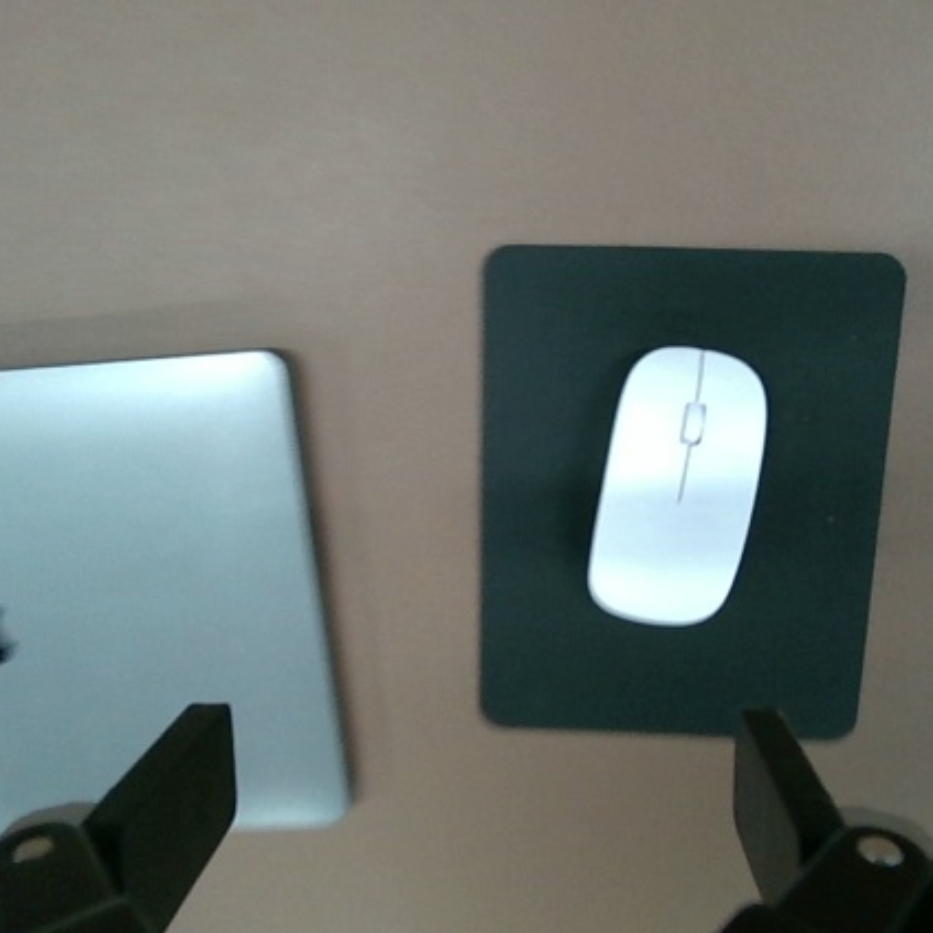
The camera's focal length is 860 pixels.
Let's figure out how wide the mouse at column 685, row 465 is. 5.8 centimetres.
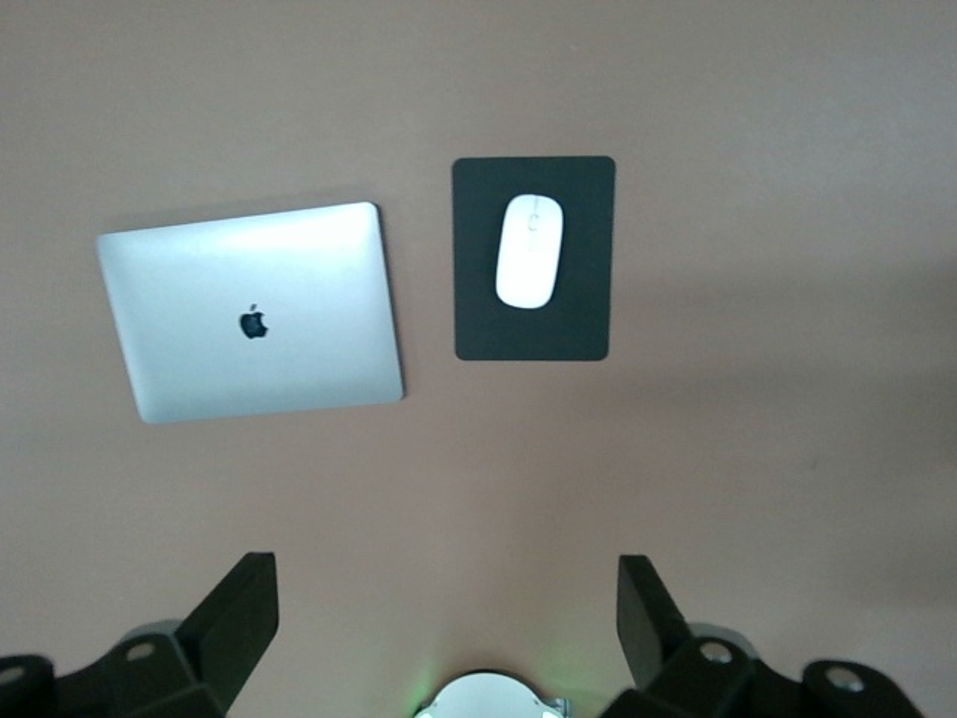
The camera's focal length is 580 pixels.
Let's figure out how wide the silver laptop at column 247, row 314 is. 21.1 centimetres.
